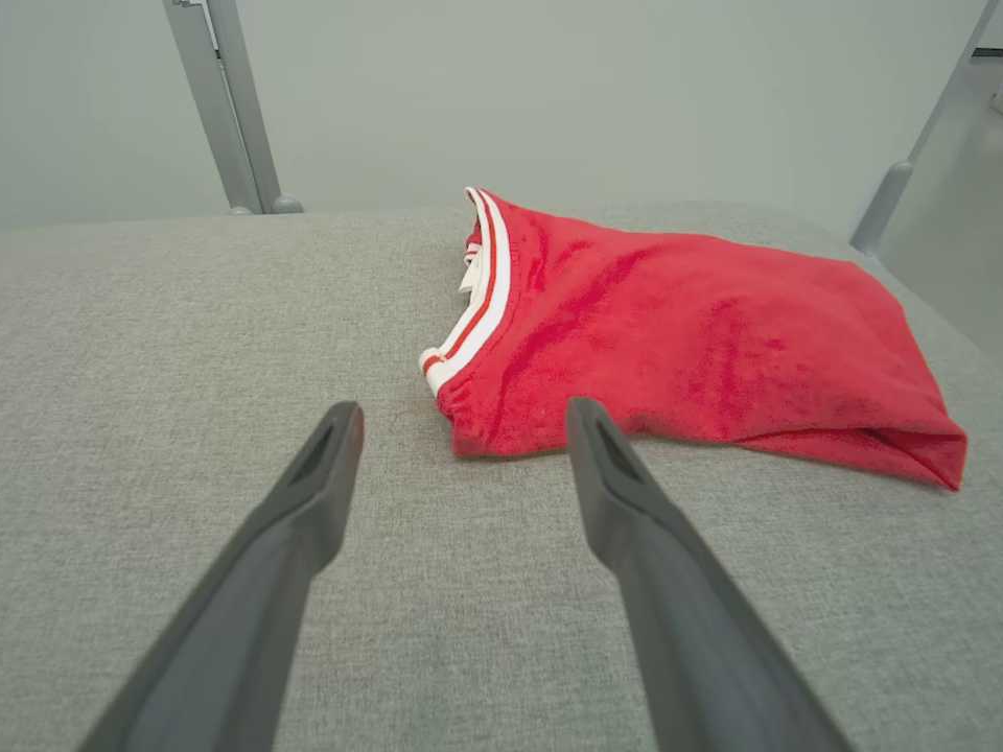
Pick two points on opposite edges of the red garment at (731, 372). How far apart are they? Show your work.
True size ≈ 18.9 cm
Endpoints: (461, 320), (946, 415)
Size in pixels = √((946 - 461)² + (415 - 320)²) = 494 px
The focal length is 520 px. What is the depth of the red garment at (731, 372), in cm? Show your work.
Distance from the camera = focal length × true size / size in pixels = 520 × 18.9 / 494 = 19.9 cm
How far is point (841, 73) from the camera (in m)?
0.629
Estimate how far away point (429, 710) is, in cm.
14.6
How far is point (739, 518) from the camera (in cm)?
18.4
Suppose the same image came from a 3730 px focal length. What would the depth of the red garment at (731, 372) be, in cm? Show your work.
Distance from the camera = focal length × true size / size in pixels = 3730 × 18.9 / 494 = 142.7 cm
